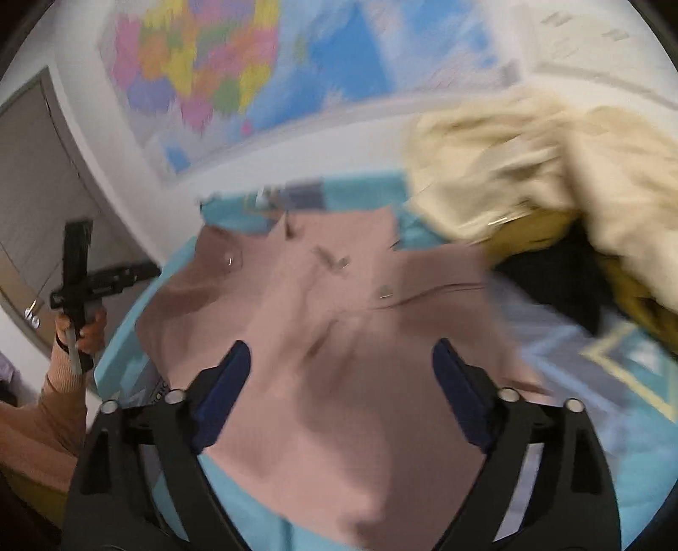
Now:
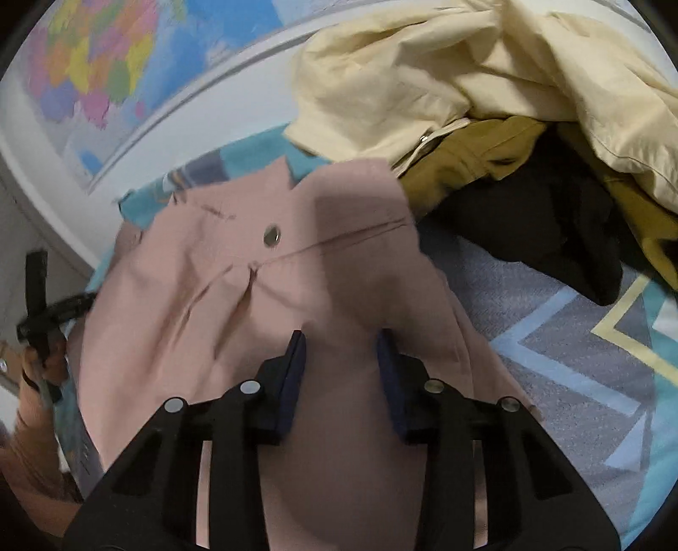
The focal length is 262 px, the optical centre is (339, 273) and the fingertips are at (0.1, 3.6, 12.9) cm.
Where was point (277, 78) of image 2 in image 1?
[384, 136]
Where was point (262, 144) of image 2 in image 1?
[364, 187]
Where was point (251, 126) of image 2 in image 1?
[354, 169]
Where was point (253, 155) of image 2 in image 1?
[354, 194]
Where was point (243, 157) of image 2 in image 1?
[344, 194]
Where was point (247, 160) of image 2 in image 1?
[347, 197]
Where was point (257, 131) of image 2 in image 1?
[359, 173]
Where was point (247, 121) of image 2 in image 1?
[351, 164]
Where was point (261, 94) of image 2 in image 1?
[368, 145]
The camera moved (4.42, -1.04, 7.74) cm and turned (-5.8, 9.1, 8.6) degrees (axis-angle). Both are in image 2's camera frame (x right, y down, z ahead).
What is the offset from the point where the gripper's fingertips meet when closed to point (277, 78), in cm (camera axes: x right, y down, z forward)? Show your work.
Same point in image 1: (384, 136)
Lens distortion: too large to triangulate
Depth: about 20.3 cm
Right of the camera: about -6.2 cm
Down from the camera: about -19.6 cm
From the fingertips = (right, down, depth) - fingertips = (-6.2, -19.6, 20.3) - (0.1, 3.6, 12.9) = (-6.3, -23.2, 7.4) cm
Between the fingers? no
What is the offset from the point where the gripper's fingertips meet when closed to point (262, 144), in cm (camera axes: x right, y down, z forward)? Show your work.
Same point in image 1: (364, 187)
Lens distortion: too large to triangulate
Depth: about 26.6 cm
Right of the camera: about -8.9 cm
Down from the camera: about -14.9 cm
From the fingertips = (right, down, depth) - fingertips = (-8.9, -14.9, 26.6) - (0.1, 3.6, 12.9) = (-9.0, -18.5, 13.7) cm
Between the fingers? no
